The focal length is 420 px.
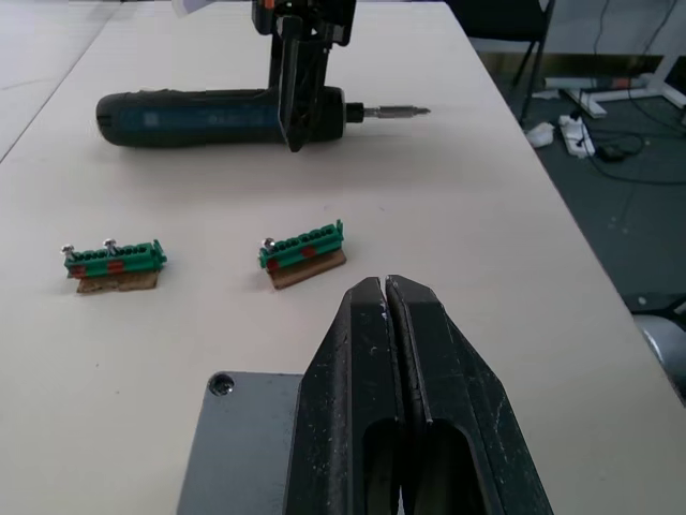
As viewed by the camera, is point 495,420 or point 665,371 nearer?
point 495,420

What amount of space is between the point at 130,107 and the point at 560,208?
1.004 feet

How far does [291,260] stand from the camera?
224 millimetres

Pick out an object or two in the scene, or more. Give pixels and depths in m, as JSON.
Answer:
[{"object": "lid", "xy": [242, 450], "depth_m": 0.120}]

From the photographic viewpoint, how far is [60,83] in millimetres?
397

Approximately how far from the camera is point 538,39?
48.46 inches

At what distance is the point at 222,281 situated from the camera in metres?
0.23

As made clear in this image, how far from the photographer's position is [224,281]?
0.773 ft

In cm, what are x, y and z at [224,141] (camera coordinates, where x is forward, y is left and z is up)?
(31.2, 8.8, 8.5)

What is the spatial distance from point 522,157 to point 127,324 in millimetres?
291

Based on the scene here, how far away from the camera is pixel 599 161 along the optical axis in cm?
139.3

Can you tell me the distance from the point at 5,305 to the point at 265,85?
0.26 meters

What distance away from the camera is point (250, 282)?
0.23 m

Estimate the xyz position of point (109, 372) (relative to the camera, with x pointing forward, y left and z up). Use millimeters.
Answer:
(198, 111, -55)

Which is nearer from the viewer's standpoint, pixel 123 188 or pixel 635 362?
pixel 635 362

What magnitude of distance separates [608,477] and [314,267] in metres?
0.16

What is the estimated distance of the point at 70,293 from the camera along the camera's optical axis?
0.754ft

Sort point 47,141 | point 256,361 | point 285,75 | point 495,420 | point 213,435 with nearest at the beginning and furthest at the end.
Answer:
point 495,420 < point 213,435 < point 256,361 < point 285,75 < point 47,141
